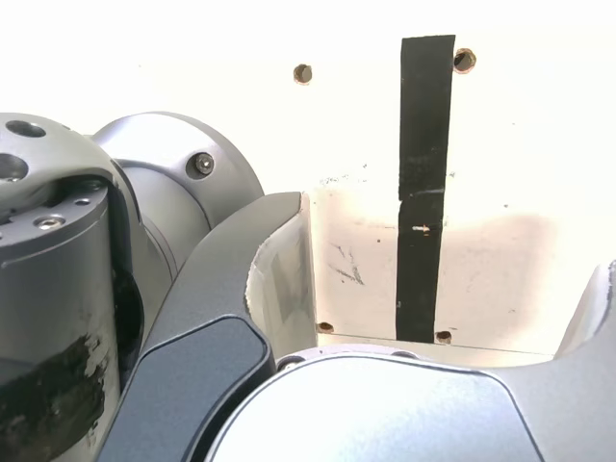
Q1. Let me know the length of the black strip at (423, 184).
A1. approximately 14.9 centimeters

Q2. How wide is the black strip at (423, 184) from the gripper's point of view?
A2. approximately 2.0 centimeters

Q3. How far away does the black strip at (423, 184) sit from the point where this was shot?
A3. approximately 16.8 centimeters

